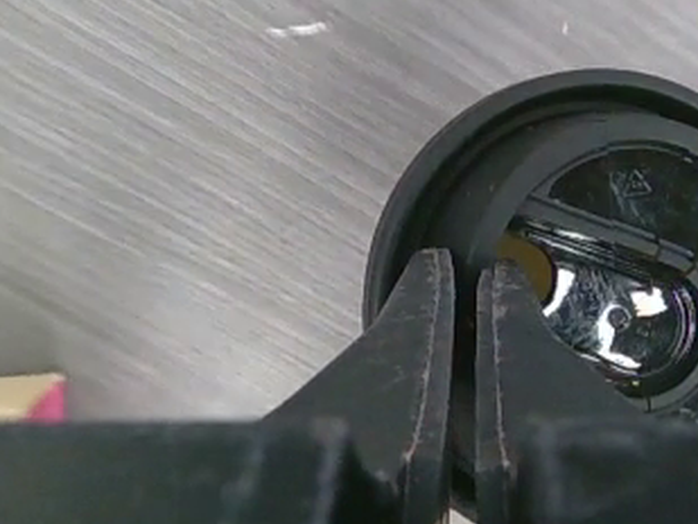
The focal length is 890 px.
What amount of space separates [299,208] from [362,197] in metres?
0.03

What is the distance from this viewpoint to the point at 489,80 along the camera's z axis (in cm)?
36.6

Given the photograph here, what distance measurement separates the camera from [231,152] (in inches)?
14.37

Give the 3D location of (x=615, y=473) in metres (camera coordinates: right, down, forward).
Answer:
(0.012, 0.010, 0.040)

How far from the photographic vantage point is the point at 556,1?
365mm

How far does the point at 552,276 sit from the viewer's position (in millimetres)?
151

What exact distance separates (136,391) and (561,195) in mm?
257

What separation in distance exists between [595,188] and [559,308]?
22mm

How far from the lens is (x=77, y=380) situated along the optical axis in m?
0.37

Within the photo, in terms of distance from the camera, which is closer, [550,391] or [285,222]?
[550,391]

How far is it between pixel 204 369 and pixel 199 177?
77 mm

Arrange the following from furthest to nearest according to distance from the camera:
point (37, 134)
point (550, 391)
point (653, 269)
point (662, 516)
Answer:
point (37, 134)
point (653, 269)
point (550, 391)
point (662, 516)

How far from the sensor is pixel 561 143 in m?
0.15

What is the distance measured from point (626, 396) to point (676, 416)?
72mm

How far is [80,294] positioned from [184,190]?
56 millimetres

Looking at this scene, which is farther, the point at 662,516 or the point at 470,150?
the point at 470,150

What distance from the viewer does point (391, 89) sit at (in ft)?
1.20

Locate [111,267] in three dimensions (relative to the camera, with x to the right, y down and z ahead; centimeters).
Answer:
(-9.2, 0.1, 36.7)

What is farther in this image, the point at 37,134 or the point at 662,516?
the point at 37,134

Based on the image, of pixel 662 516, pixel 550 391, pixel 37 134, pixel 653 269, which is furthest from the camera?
pixel 37 134

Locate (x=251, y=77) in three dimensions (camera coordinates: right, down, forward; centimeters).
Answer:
(-3.9, -7.5, 36.3)

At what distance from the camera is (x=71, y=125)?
1.190 ft

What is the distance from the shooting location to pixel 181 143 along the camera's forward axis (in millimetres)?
364
